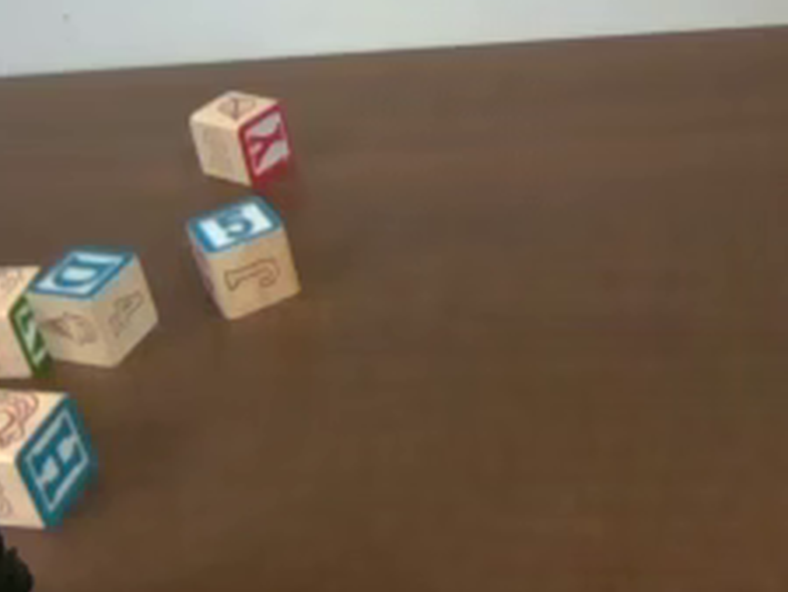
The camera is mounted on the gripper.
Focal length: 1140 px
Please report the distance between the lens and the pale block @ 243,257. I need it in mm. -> 425 mm
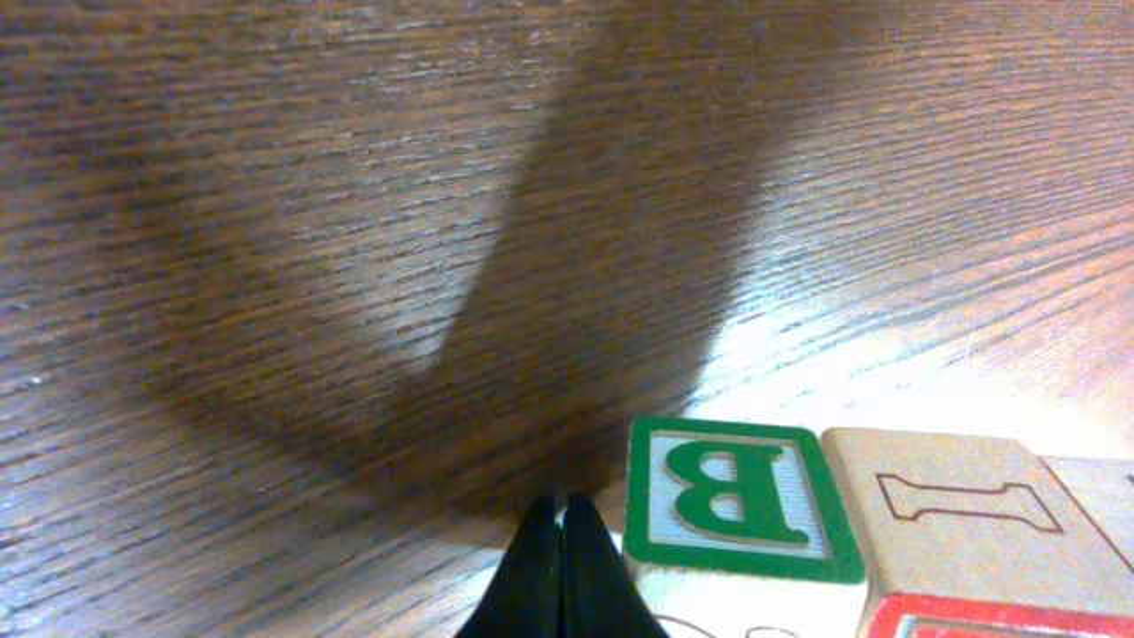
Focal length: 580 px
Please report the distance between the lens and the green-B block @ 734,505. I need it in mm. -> 78 mm
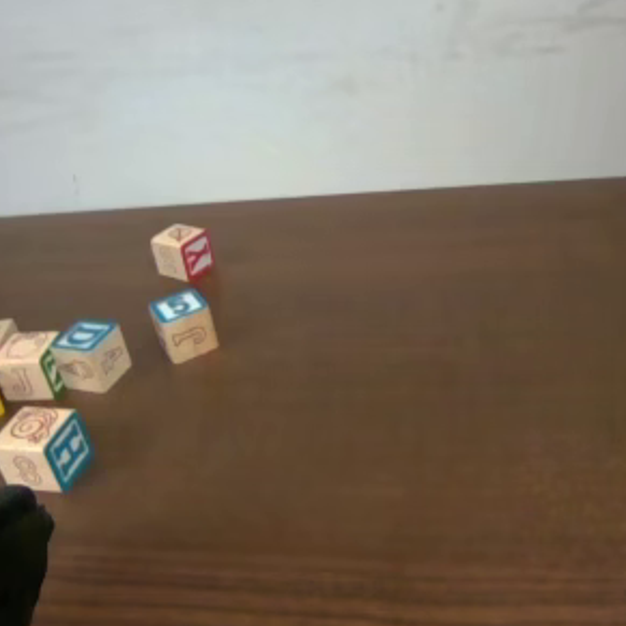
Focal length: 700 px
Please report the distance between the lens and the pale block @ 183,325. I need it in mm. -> 425 mm
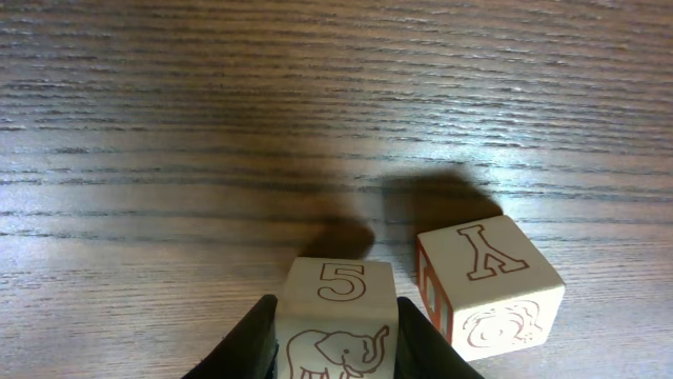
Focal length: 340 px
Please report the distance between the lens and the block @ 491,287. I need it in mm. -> 88 mm
